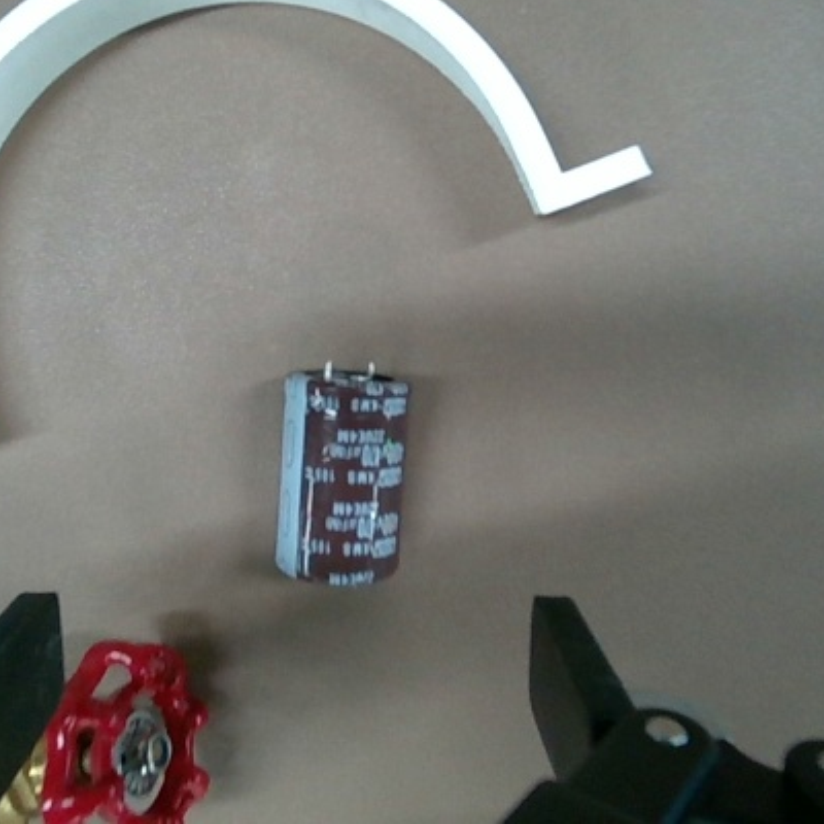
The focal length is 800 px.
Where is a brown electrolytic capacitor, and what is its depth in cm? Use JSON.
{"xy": [347, 472], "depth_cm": 17.7}
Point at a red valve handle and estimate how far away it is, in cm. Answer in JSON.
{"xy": [124, 752], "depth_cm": 17.6}
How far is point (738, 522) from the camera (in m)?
0.202
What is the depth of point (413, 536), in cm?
20.6
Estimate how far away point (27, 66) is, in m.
0.190
